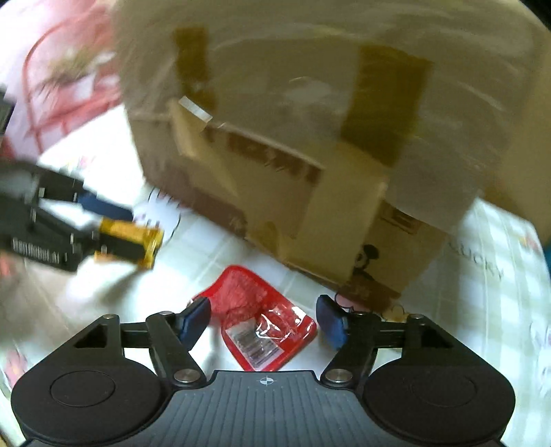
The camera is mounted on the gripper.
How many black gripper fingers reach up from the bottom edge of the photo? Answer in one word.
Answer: Two
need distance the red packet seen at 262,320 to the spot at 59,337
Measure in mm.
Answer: 178
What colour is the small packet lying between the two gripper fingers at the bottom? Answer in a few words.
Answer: Mostly red
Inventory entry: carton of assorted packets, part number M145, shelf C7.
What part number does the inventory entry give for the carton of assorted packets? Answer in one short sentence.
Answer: The part number is M145.
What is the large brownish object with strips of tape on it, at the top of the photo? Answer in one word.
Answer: Box
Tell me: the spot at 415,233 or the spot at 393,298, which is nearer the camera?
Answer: spot at 415,233
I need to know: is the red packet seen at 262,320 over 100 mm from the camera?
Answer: Yes.
